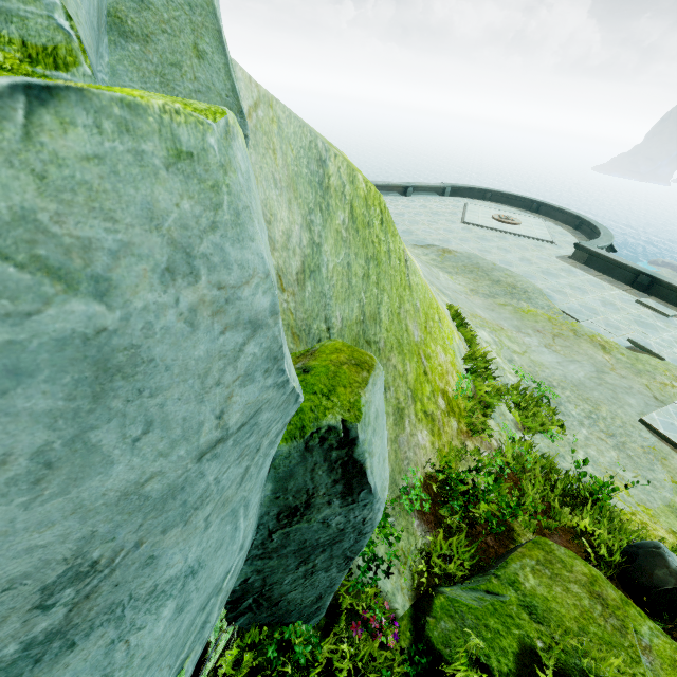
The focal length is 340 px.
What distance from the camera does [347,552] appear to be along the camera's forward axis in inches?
117

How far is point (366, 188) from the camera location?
407cm

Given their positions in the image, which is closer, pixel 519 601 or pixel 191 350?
pixel 191 350

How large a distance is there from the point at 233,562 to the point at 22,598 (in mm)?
1350

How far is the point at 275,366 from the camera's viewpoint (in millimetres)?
1360

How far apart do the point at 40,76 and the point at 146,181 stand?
0.55 m

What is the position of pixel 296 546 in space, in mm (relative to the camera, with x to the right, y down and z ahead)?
(-331, 1649, 2686)

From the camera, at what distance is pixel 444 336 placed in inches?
240

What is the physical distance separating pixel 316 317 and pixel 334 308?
0.27 meters

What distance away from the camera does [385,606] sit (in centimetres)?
376

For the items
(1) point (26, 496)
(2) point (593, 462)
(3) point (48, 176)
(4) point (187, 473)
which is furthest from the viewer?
(2) point (593, 462)

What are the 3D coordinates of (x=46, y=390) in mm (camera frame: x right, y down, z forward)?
(-636, 114, 736)

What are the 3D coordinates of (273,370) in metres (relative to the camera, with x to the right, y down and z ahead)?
(-0.26, 0.13, 1.36)

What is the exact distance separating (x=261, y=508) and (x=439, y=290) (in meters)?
9.19

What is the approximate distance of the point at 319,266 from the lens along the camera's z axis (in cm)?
382

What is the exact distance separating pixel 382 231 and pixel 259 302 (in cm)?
353

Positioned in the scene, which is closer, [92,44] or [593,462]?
[92,44]

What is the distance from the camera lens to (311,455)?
2.28 metres

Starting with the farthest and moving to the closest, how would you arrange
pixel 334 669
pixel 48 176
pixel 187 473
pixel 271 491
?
pixel 334 669 → pixel 271 491 → pixel 187 473 → pixel 48 176

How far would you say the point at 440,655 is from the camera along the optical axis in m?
3.54

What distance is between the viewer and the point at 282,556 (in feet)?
8.88

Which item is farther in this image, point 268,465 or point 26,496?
point 268,465

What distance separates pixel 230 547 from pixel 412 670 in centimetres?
314
